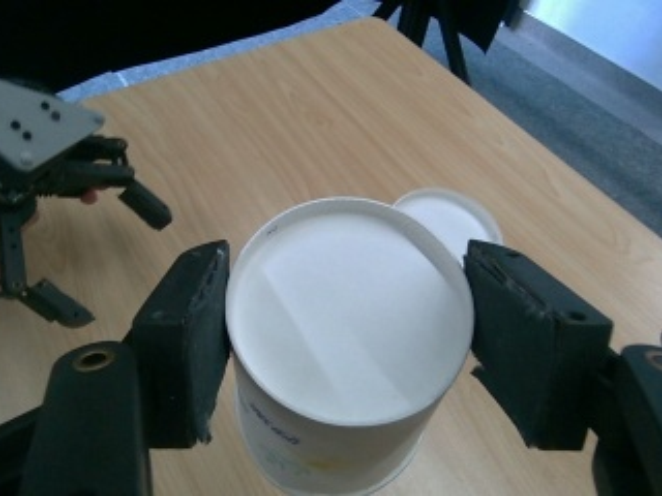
estimated depth of the spot at (x=199, y=89) - 20.7 inches.
the spot at (x=538, y=242) → the spot at (x=193, y=153) length - 14.0 inches.
camera depth of the spot at (x=303, y=180) - 17.9 inches.
the spot at (x=574, y=280)/the spot at (x=423, y=395) closer to camera - The spot at (x=423, y=395).
nearer of the spot at (x=652, y=174) and the spot at (x=538, y=242) - The spot at (x=538, y=242).
the spot at (x=193, y=153) depth value - 18.3 inches.
Euclidean the spot at (x=574, y=280)–the spot at (x=303, y=180) - 10.6 inches.
